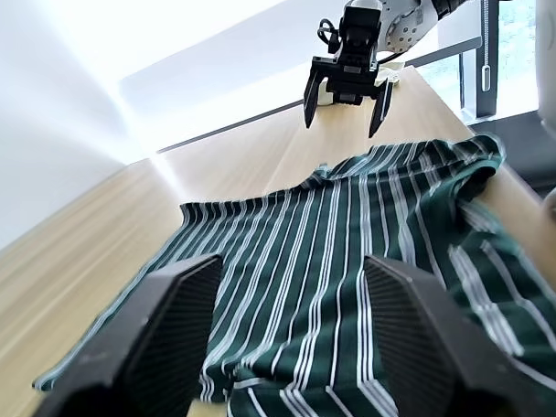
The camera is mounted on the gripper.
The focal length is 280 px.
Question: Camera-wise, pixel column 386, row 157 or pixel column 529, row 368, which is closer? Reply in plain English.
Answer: Pretty sure it's pixel column 529, row 368.

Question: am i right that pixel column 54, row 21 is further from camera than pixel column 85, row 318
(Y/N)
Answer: Y

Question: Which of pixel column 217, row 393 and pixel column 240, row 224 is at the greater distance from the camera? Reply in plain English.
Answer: Pixel column 240, row 224 lies farther out.

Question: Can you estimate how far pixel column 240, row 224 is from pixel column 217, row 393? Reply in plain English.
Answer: My estimate is 21.6 centimetres.

